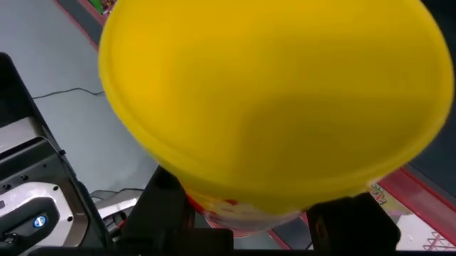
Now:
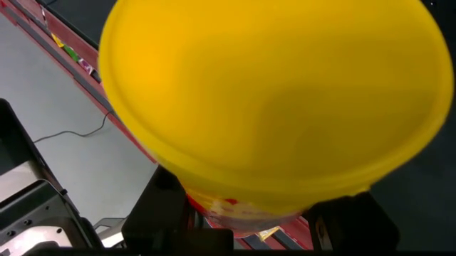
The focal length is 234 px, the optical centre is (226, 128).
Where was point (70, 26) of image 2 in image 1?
out of view
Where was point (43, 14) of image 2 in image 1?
out of view
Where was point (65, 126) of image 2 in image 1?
[79, 83]
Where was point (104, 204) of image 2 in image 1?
[112, 159]
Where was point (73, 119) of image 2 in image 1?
[87, 77]
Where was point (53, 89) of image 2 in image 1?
[68, 46]
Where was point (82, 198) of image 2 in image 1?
[91, 151]
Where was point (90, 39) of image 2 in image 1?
out of view
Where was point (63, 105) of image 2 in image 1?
[77, 63]
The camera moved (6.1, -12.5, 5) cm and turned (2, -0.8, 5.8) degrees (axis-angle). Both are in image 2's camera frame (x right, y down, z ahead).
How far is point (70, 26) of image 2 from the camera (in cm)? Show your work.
In image 1: out of view, so can't triangulate
Depth ≈ 44.8 cm
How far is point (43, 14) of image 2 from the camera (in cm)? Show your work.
In image 1: out of view, so can't triangulate
Depth ≈ 49.7 cm
